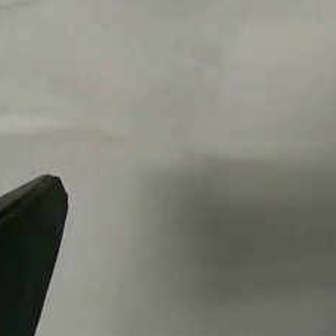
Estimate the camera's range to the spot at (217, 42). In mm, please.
Depth: 212mm.

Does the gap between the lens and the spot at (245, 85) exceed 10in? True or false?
False

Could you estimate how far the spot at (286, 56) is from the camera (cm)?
20.4cm from the camera.

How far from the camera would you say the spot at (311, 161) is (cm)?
The spot at (311, 161) sits about 20.8cm away.

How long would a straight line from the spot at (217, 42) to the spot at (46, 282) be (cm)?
11.3cm

